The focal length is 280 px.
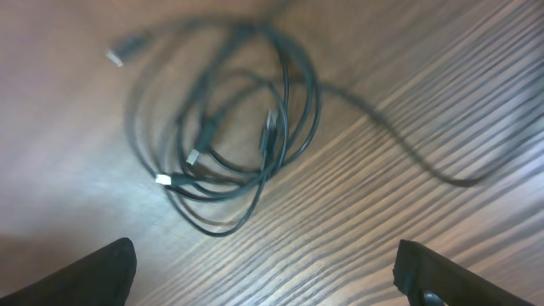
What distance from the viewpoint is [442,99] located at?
19.0 centimetres

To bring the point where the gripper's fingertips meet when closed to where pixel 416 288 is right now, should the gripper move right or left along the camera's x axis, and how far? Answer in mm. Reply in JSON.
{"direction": "right", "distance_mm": 46}

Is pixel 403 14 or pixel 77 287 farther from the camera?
pixel 403 14

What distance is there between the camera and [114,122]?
232 mm

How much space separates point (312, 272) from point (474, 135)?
15.9 centimetres

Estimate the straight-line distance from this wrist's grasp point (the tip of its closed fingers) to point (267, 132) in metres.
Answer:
0.128

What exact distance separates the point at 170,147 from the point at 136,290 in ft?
0.469

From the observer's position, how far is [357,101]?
199 millimetres

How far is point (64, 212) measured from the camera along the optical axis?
25.5 centimetres

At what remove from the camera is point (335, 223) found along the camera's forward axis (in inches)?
8.52

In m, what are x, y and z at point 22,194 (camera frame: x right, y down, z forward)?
(-0.235, 0.040, 0.259)

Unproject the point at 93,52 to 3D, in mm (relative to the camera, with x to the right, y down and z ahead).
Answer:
(-145, -82, 225)

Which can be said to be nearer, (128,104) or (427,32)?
(427,32)

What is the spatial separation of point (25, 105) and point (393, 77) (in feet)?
1.015

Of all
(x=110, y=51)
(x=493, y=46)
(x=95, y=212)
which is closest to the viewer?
(x=493, y=46)

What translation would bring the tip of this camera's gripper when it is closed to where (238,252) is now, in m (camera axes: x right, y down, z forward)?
(-0.026, 0.051, 0.139)

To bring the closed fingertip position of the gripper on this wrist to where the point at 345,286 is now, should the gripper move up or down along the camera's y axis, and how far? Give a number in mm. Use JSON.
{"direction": "down", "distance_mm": 74}

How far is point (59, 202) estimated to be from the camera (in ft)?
0.835

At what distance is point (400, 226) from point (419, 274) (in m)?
0.139

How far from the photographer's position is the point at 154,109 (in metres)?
0.225

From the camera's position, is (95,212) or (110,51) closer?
(110,51)

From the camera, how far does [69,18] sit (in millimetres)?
224

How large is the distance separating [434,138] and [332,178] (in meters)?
0.077

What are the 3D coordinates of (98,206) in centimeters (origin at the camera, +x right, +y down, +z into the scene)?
(-15.5, 5.0, 24.8)

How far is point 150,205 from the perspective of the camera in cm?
24.0

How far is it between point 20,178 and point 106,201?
0.298ft

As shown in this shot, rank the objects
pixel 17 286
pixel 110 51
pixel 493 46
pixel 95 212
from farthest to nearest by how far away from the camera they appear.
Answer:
pixel 17 286
pixel 95 212
pixel 110 51
pixel 493 46
